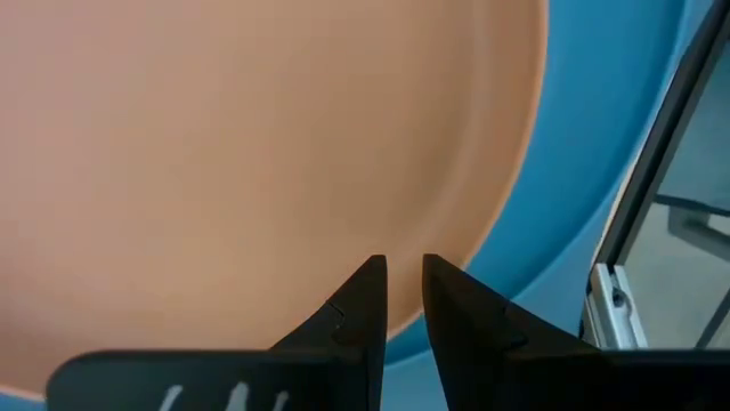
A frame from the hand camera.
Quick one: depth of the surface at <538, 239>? 5.8 in
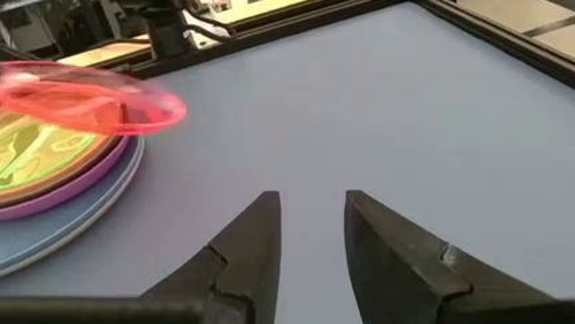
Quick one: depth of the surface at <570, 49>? 76.0 in
